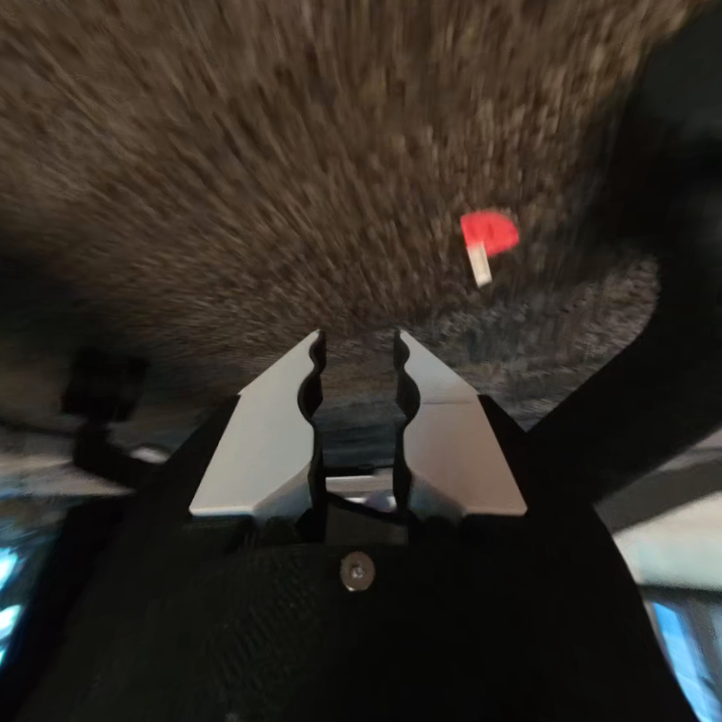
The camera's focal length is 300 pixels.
i need the depth for point x=204, y=259
I need it in cm.
16.1 cm
Of the two, point x=214, y=337 and point x=304, y=382, which is closest to the camera?
point x=304, y=382
Check whether the distance from the camera to point x=487, y=115 is below 7 cm.
no
Find the depth of point x=149, y=213. I need it in cm.
13.9 cm
how far is it point x=675, y=642 to point x=149, y=213
I need it in cm.
337.3 cm
How far off is point x=487, y=115 from point x=204, y=259, in cm?
14.2 cm
Find the real distance, not the image one, between point x=304, y=382 and point x=152, y=29. I need it in cm.
11.2 cm
